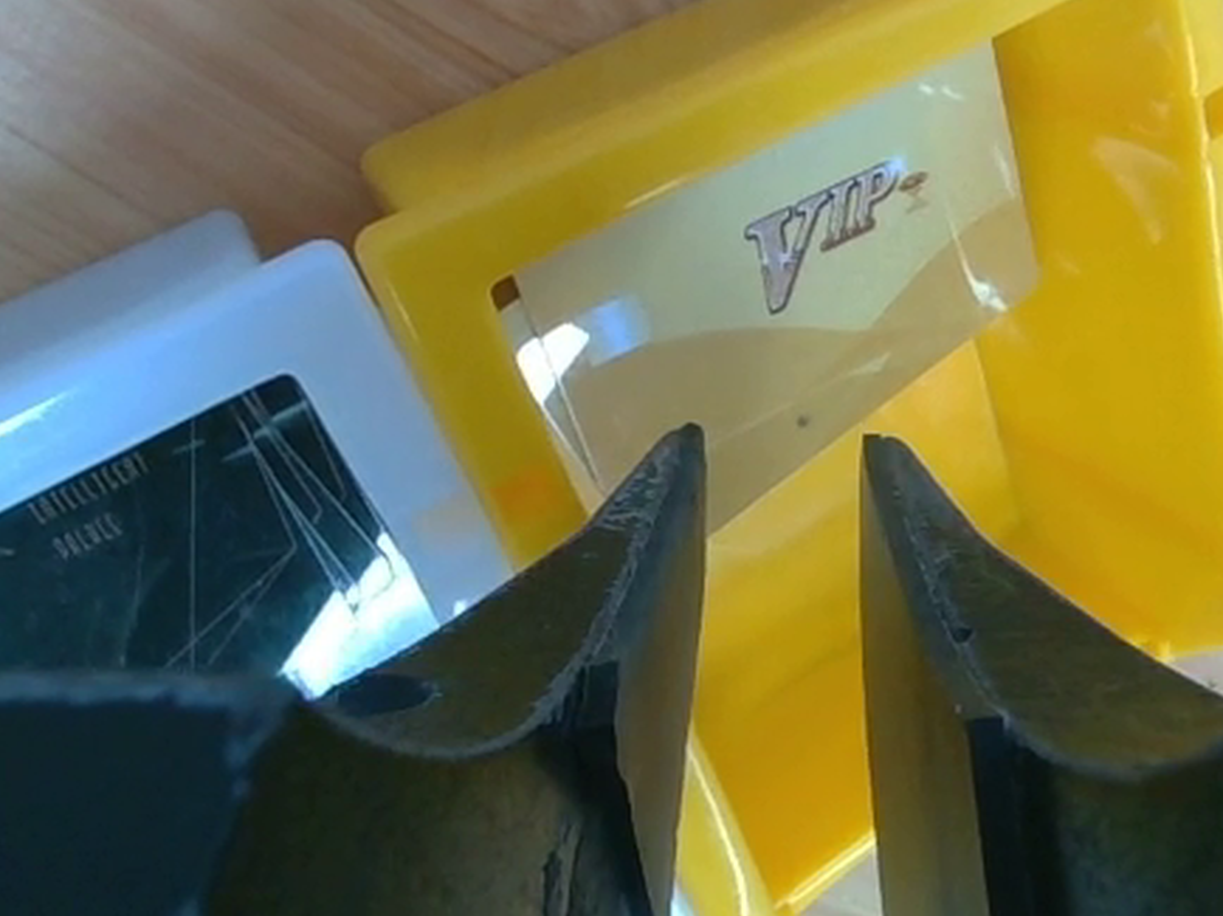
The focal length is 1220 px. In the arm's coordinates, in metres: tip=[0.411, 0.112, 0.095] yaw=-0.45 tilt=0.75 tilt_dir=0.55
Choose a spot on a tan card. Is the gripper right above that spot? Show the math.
Tan card: at (742, 314)
Where the gripper would land: (655, 362)
Offset right in the image ≈ 0.015 m
Offset up in the image ≈ 0.006 m
Image right, in the arm's axes = (cos(yaw), sin(yaw)) = (cos(-0.45), sin(-0.45)) = (0.900, -0.435)
Image up, in the arm's axes = (-sin(yaw), cos(yaw)) = (0.435, 0.900)
Move = offset right × image right + offset up × image up = 0.015 × (0.900, -0.435) + 0.006 × (0.435, 0.900) = (0.016, -0.001) m
Target = tip + move = (0.411, 0.112) + (0.016, -0.001) = (0.427, 0.111) m
Length of the move = √(0.016² + (-0.001)²) = 0.016 m
Lined up (within 0.02 m)? 0.016 < 0.02, so yes
